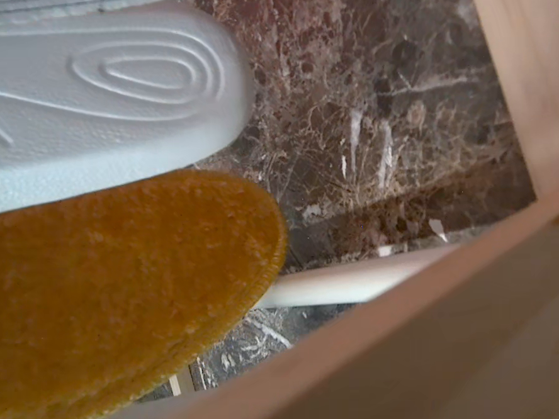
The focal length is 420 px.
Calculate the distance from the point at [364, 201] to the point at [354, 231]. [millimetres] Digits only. 16
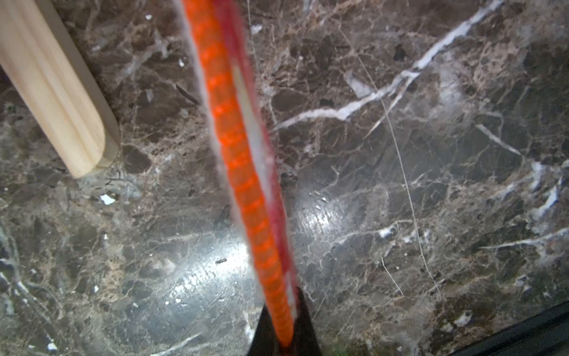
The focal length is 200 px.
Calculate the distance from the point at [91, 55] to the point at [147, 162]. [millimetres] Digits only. 59
